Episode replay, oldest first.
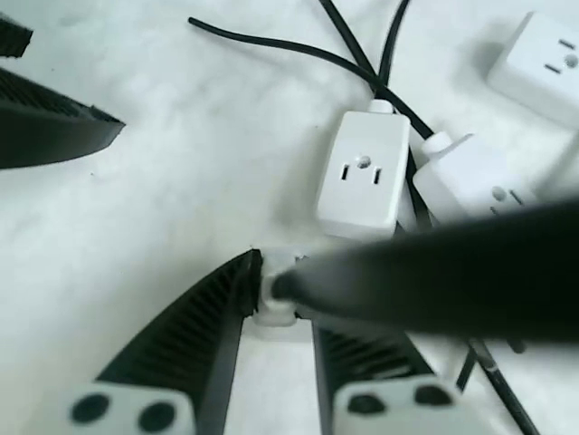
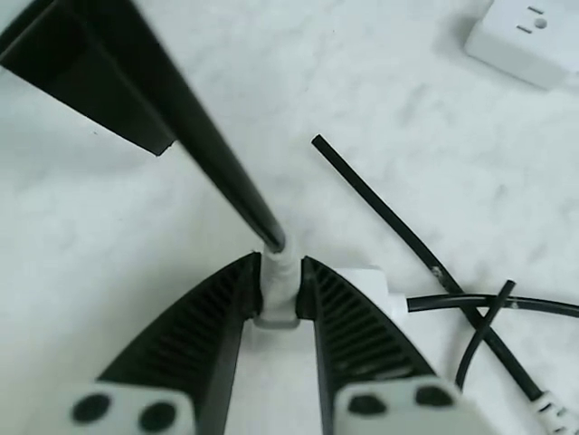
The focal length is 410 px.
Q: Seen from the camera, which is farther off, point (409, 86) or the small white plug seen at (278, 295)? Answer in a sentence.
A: When point (409, 86) and the small white plug seen at (278, 295) are compared by camera distance, the farther is point (409, 86).
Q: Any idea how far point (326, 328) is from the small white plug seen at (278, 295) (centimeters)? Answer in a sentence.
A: Going straight from point (326, 328) to the small white plug seen at (278, 295) covers 2.9 cm.
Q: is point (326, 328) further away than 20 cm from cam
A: No
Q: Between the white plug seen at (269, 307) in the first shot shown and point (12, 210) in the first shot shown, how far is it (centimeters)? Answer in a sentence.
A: Measured point to point, point (12, 210) in the first shot shown and the white plug seen at (269, 307) in the first shot shown are 12.4 cm apart.
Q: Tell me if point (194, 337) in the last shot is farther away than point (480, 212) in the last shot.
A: No
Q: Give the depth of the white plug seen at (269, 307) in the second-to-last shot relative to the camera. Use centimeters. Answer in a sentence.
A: The white plug seen at (269, 307) in the second-to-last shot is at a depth of 12.5 cm.
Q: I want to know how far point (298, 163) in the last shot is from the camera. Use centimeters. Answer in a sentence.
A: Point (298, 163) in the last shot lies at roughly 18.4 cm from the camera.
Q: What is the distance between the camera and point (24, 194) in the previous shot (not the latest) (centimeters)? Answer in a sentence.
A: Point (24, 194) in the previous shot (not the latest) is at a depth of 17.3 cm.
